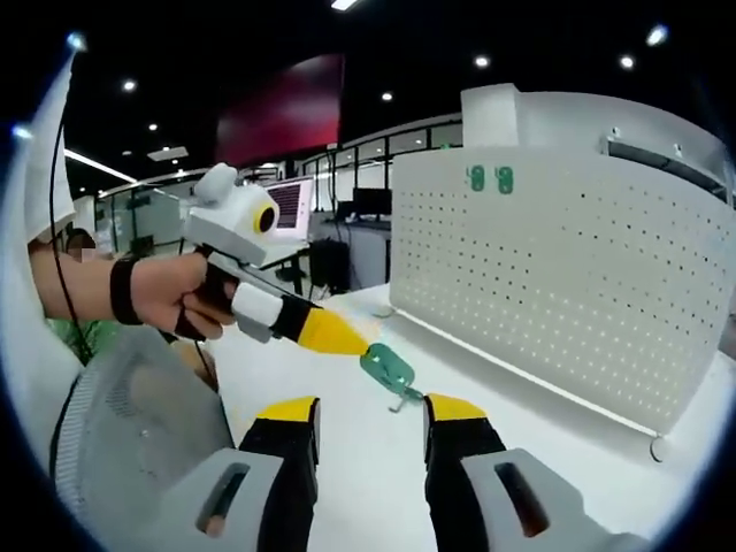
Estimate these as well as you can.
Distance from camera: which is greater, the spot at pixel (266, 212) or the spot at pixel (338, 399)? The farther one is the spot at pixel (338, 399).
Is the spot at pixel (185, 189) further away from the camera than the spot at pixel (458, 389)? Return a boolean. true
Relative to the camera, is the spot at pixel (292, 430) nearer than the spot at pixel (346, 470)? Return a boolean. true
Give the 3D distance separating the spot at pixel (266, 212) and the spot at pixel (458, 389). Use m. 0.350 meters or so.
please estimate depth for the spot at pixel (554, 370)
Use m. 0.295 meters, roughly.
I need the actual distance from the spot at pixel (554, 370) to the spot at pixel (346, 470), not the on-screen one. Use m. They're about 0.343 meters apart.
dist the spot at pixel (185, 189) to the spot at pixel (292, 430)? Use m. Close to 6.685 meters.
